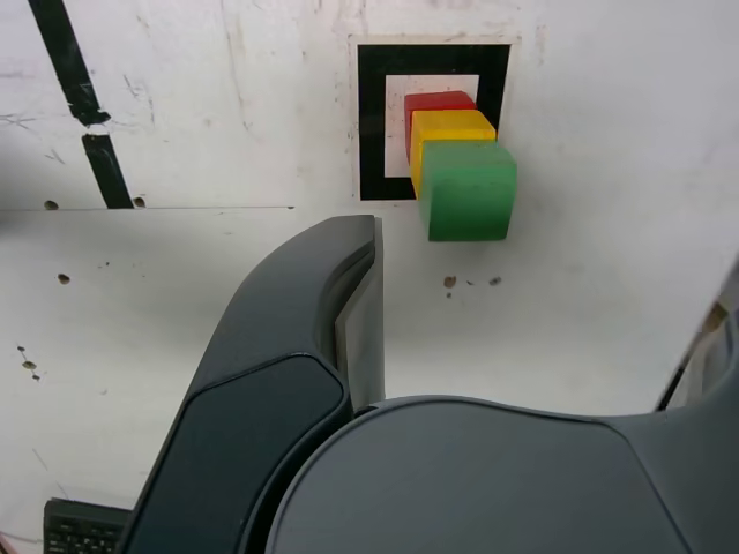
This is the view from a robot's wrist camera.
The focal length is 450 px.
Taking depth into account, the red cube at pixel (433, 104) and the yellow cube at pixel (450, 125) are 4.3 cm apart.
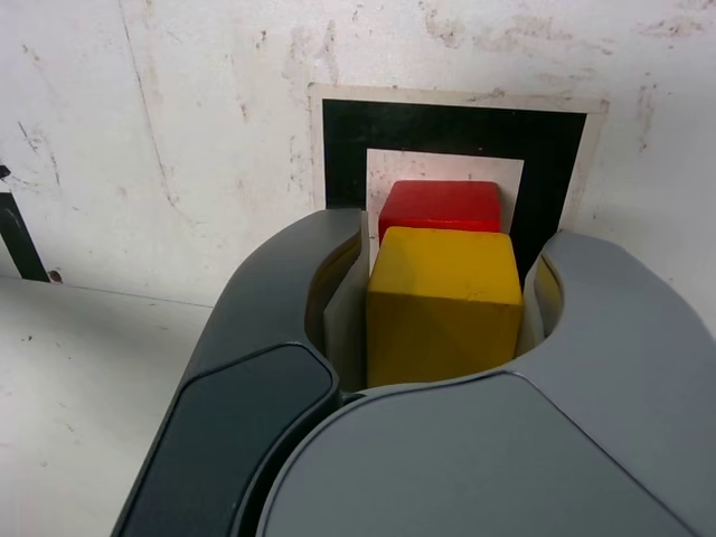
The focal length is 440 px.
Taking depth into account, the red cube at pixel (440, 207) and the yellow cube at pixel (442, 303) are 5.3 cm apart.
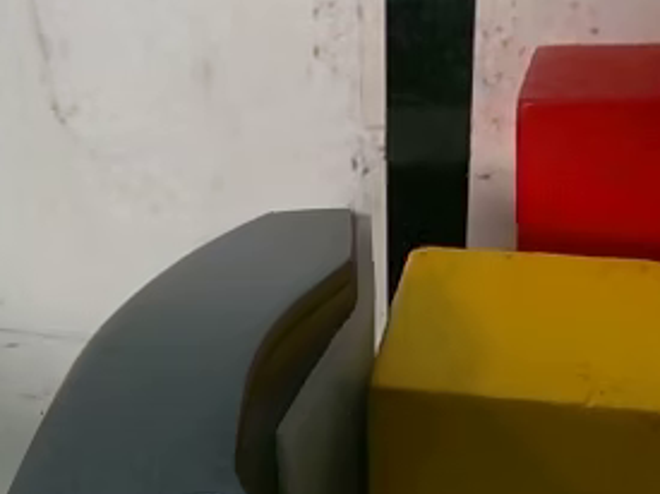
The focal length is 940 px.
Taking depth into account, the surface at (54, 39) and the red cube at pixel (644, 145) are 13.2 cm apart.
